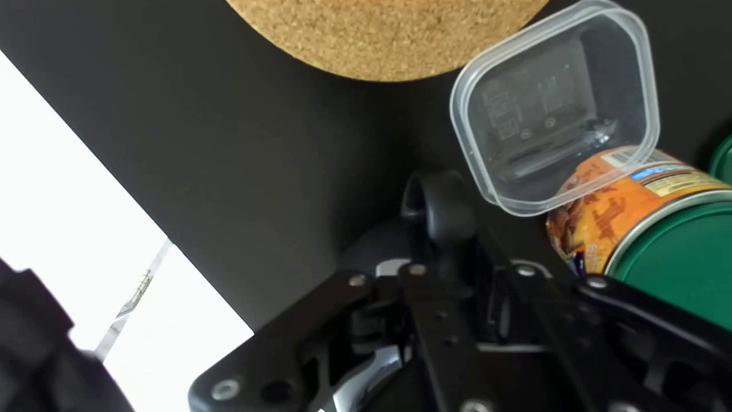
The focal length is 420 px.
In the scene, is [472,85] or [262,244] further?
[262,244]

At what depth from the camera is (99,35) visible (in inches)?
7.47

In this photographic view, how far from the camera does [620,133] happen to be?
0.211 metres

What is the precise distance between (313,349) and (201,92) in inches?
6.17

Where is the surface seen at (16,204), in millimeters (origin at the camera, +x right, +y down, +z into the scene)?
(-494, -4, 589)

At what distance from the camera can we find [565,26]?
0.578 ft

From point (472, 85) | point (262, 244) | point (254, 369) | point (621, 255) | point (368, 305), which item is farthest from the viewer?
point (262, 244)

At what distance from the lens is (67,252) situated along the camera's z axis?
2.153 feet

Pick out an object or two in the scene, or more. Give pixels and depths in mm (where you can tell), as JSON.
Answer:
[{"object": "green-lidded orange can", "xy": [640, 217], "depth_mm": 194}, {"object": "clear container", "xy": [555, 109]}, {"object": "black mug", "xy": [452, 209], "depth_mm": 158}]

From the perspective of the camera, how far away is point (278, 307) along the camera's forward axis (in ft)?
0.899

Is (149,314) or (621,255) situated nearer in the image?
(621,255)

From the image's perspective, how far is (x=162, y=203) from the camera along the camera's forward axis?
23.2cm

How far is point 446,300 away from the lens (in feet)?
0.344

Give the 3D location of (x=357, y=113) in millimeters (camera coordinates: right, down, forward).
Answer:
(-6, -49, 217)

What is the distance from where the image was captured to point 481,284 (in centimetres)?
14.9

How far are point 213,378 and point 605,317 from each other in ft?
0.330

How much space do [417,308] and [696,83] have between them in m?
0.227

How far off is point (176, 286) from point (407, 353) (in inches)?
27.44
